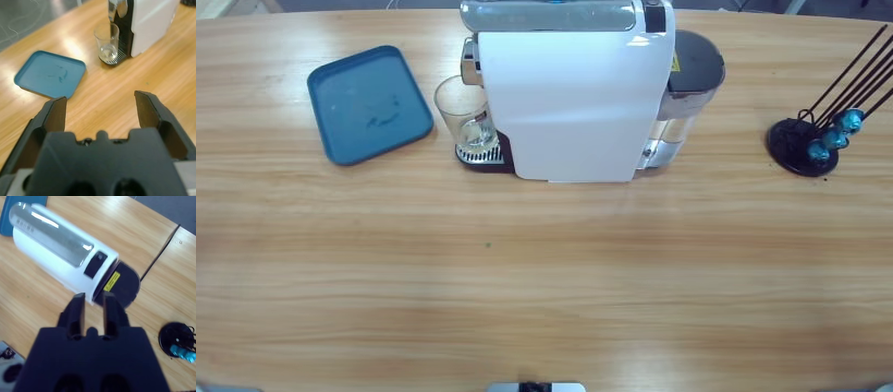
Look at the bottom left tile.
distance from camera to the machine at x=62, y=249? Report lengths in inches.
8.3 inches
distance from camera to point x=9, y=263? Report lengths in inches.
17.2 inches
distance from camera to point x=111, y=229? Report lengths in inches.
18.0 inches
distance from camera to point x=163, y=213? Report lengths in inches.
51.3 inches
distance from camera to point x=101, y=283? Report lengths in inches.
9.9 inches
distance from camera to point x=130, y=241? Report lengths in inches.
17.7 inches
